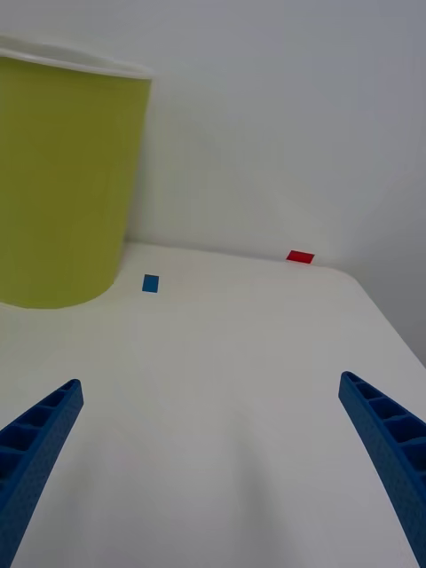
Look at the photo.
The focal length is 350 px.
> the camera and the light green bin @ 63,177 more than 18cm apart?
yep
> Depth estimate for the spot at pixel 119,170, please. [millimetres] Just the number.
330
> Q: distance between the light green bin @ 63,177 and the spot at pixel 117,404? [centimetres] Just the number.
19.7
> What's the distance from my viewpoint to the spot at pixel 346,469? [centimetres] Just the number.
28.5
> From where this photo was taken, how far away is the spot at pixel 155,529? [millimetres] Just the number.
223
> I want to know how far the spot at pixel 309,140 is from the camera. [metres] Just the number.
0.473
